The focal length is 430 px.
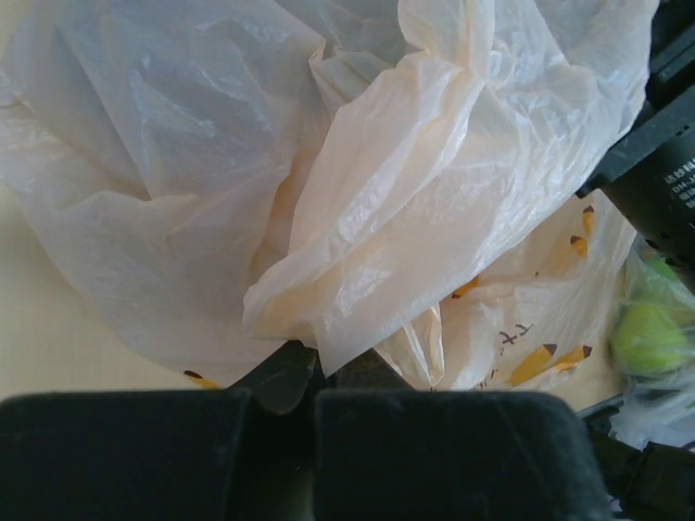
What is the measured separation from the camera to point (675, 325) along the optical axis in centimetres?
50.0

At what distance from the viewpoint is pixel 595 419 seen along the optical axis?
0.543m

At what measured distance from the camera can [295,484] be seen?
6.3 centimetres

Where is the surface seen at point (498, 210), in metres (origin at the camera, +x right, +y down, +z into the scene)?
(0.039, -0.015, 0.112)

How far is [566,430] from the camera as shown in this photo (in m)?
0.033

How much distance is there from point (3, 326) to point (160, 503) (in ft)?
0.703

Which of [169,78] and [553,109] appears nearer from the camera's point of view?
[553,109]

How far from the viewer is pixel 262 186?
197 mm

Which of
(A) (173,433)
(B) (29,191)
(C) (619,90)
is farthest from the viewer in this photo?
(B) (29,191)

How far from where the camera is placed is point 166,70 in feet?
0.616

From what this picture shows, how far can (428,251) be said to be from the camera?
10.7 centimetres

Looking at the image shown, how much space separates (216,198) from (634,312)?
532 millimetres

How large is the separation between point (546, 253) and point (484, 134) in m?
0.225

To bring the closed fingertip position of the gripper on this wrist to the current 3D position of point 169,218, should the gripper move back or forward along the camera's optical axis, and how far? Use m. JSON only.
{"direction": "forward", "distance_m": 0.042}

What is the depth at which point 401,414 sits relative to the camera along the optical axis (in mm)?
33

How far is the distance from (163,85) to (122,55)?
19 millimetres

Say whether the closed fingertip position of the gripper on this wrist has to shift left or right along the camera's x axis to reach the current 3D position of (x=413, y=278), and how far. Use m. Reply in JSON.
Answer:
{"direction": "right", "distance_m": 0.021}

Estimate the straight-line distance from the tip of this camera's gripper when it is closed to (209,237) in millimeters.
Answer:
79

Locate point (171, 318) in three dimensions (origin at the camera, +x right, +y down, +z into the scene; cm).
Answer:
(-8.5, 2.4, 20.0)

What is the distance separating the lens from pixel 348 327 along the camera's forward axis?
3.89 inches

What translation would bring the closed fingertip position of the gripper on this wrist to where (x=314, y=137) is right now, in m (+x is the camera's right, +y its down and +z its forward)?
(-0.011, -0.078, 0.054)

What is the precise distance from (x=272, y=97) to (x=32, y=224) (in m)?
0.119

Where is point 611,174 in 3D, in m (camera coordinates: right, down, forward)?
(0.098, -0.035, 0.158)

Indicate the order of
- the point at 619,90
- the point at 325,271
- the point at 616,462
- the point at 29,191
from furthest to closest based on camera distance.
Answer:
the point at 616,462, the point at 29,191, the point at 619,90, the point at 325,271

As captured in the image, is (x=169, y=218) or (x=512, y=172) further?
(x=169, y=218)

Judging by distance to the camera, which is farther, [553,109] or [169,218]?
[169,218]

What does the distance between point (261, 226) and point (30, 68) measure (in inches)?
4.50
